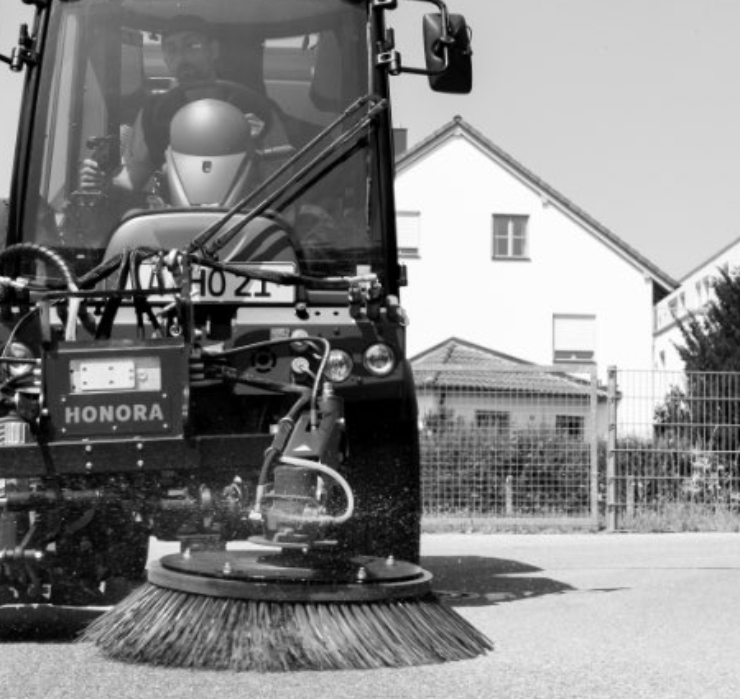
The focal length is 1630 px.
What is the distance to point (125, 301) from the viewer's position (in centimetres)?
588

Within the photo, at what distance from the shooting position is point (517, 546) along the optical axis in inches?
552

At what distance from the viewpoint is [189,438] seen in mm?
5463

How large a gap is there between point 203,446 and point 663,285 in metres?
38.5

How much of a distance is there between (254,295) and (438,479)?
1132 centimetres

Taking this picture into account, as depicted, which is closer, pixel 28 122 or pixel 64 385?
pixel 64 385

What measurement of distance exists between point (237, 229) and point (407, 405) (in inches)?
40.9

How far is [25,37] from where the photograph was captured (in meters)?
7.00

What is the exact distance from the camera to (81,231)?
6736 millimetres

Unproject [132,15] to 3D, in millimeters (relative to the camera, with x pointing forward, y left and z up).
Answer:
(6923, 1011, 1421)

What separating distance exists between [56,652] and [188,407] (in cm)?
89

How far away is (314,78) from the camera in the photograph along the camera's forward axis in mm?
6825

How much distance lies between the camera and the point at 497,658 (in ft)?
17.1

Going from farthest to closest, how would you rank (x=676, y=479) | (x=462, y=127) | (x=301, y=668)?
(x=462, y=127) > (x=676, y=479) > (x=301, y=668)

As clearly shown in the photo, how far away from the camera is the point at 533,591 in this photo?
8.41 metres

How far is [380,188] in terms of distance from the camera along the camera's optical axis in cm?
677

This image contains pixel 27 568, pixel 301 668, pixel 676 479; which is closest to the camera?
pixel 301 668

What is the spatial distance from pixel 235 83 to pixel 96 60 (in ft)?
2.00

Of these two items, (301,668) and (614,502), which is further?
(614,502)

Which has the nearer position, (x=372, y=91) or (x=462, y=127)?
(x=372, y=91)

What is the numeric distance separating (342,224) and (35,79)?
148cm

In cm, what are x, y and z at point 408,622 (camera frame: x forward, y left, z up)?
(491, -12, -82)

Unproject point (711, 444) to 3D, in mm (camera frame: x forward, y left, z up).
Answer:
(17044, -3565, -995)
